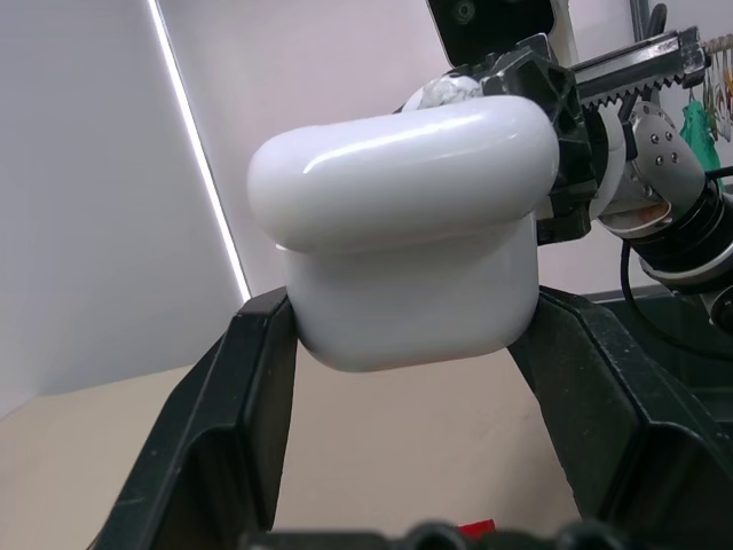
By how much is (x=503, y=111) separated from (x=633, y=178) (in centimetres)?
21.5

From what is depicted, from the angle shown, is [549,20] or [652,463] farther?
[549,20]

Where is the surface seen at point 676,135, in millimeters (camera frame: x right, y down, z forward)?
(169, -79, 239)

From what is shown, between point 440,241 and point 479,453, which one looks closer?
point 440,241

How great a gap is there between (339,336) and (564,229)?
0.095m

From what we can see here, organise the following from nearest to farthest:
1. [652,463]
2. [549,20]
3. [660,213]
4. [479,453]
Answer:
[652,463] < [549,20] < [660,213] < [479,453]

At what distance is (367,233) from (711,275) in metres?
0.276

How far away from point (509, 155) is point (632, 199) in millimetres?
223

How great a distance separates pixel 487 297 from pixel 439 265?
0.011 meters

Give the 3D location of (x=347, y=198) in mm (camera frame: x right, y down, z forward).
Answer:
(-2, -12, 67)

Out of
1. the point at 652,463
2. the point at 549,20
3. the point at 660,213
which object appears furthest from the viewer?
the point at 660,213

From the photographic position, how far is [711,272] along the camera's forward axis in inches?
10.11

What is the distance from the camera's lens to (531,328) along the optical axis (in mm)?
91

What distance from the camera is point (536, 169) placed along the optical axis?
0.219 ft

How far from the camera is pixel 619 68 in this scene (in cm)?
12.8

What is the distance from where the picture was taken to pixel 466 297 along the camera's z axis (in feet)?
0.275

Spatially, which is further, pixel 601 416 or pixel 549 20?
pixel 549 20

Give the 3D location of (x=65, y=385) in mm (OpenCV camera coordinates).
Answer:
(-543, 190, 815)

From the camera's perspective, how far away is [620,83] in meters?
0.129

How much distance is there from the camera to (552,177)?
7.0cm

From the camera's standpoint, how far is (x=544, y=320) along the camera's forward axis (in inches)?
3.37

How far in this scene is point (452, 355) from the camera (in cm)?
9.0
